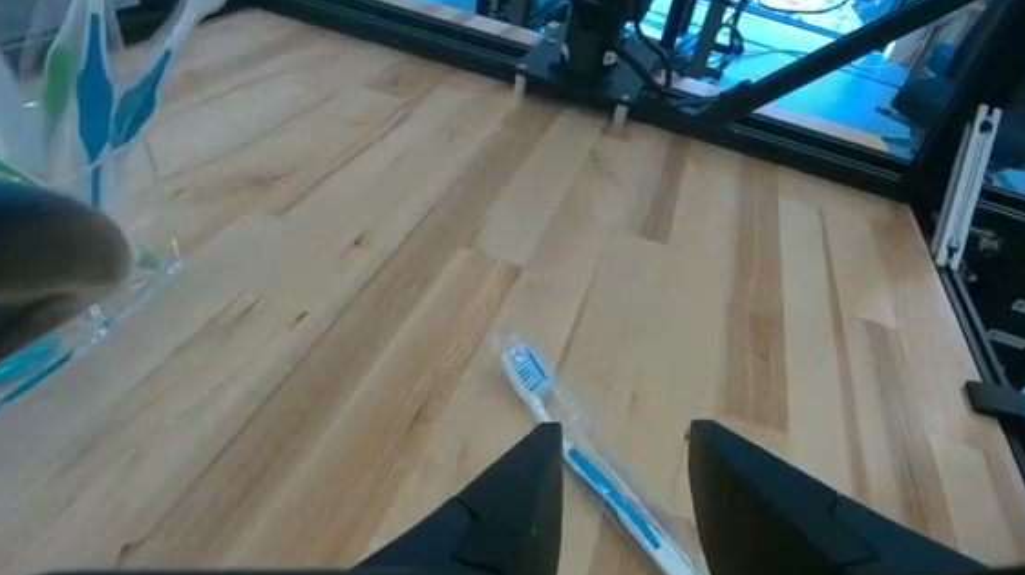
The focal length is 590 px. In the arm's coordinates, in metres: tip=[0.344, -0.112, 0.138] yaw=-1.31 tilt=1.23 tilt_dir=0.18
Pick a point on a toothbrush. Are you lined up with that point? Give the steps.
Toothbrush: at (527, 371)
Spot straight below the gripper: below the image
Gap right in the image ≈ -0.006 m
Gap up in the image ≈ 0.155 m
Image right, in the arm's axes = (cos(yaw), sin(yaw)) = (cos(-1.31), sin(-1.31)) = (0.258, -0.966)
Image up, in the arm's axes = (-sin(yaw), cos(yaw)) = (0.966, 0.258)
Move = gap right * image right + gap up * image up = -0.006 * (0.258, -0.966) + 0.155 * (0.966, 0.258) = (0.148, 0.046) m
New position = tip + move = (0.344, -0.112) + (0.148, 0.046) = (0.492, -0.066) m
Length of the move = sqrt(0.148^2 + 0.046^2) = 0.155 m
Lined up (within 0.02 m)? 0.155 >= 0.02, so no
